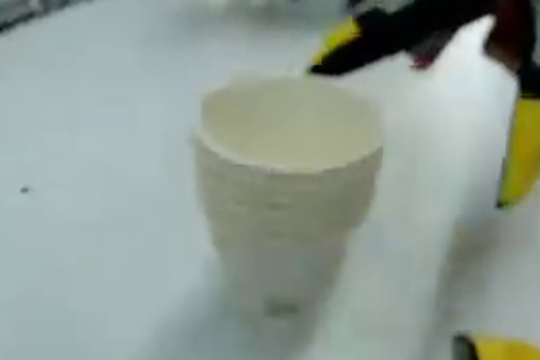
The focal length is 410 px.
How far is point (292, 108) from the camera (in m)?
0.17
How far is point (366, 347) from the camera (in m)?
0.18
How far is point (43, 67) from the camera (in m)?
0.57
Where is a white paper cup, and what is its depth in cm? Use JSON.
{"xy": [290, 238], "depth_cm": 14.0}
